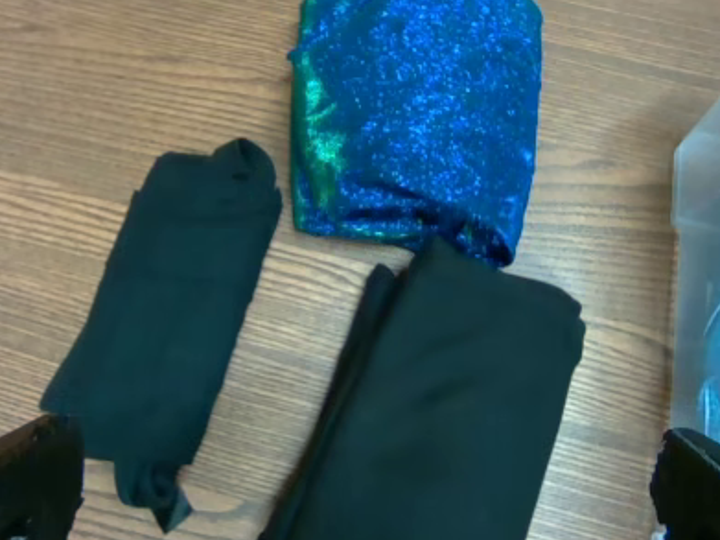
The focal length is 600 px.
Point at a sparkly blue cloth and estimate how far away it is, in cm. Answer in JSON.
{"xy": [415, 58], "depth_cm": 37.5}
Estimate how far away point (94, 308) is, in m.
0.366
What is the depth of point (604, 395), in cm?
38.6
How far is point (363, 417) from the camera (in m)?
0.330
